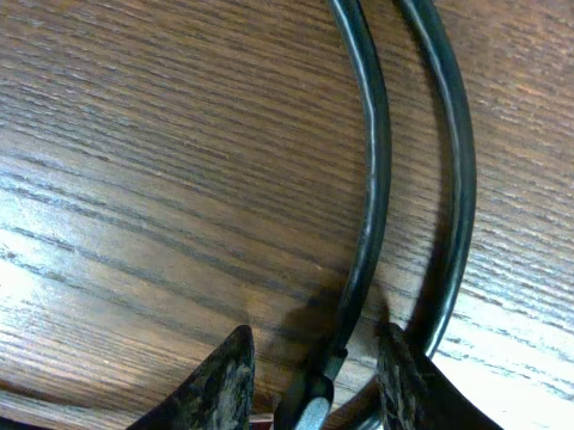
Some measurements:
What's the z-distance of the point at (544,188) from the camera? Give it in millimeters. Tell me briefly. The distance between the lens and the point at (544,188) is 83 millimeters.
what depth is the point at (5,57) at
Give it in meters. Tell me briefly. Measured from the camera, the point at (5,57) is 0.092 meters away.
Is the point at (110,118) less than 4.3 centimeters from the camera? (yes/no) no
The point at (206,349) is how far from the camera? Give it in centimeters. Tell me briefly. The point at (206,349) appears at a camera distance of 10.5 centimeters.
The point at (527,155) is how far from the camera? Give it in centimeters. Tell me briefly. Looking through the camera, the point at (527,155) is about 8.2 centimeters away.
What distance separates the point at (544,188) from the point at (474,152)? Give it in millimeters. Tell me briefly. The point at (474,152) lies at a distance from the point at (544,188) of about 19 millimeters.
